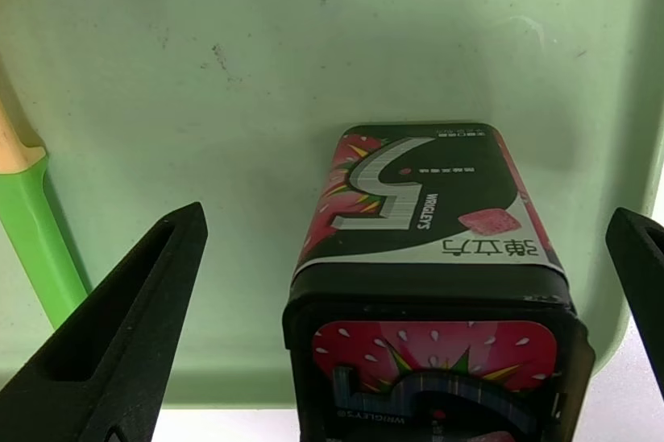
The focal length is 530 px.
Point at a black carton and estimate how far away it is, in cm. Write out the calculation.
Position in the image: (431, 310)
Opposite edges: (286, 305), (574, 305)
Apparent span = 574 - 286 = 288 px
Real span: about 3.9 cm
Distance = focal length * real span / apparent span = 530 * 3.9 / 288 = 7.2 cm
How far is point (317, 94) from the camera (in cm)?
13.9
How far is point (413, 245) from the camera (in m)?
0.08
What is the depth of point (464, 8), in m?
0.13
